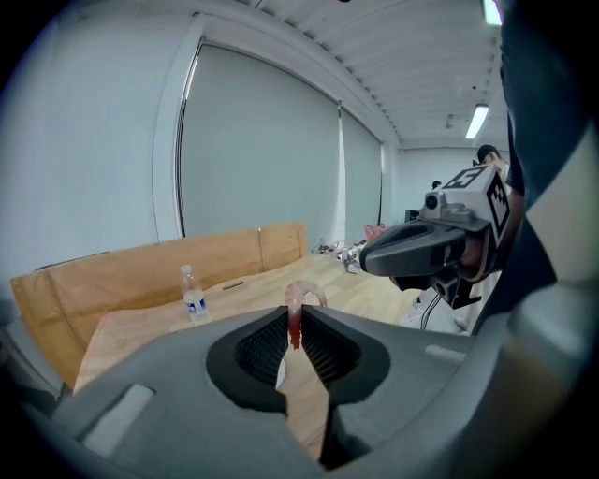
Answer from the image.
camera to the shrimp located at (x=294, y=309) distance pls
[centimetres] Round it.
11
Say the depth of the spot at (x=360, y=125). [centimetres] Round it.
204
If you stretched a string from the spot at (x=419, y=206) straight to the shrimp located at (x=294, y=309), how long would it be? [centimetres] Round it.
470
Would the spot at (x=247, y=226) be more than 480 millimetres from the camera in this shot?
yes
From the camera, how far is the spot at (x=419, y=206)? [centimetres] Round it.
321
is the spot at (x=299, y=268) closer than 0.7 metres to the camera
no
